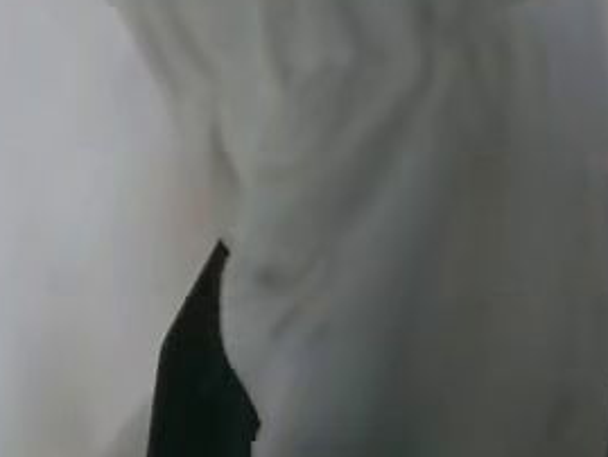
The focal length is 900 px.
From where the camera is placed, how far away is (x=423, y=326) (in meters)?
0.078

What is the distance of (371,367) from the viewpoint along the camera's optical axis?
0.251 ft

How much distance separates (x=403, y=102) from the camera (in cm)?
8.7

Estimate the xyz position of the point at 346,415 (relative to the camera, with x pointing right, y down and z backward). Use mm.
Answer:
(3, 15, -75)

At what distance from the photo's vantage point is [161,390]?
0.250 ft

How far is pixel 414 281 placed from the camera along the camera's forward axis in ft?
0.261

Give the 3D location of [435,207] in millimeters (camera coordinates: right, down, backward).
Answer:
(12, -2, -82)

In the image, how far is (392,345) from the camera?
77 mm

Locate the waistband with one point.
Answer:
[419,139]

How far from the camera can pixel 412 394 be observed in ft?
0.251

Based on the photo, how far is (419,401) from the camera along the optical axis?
7.6 cm
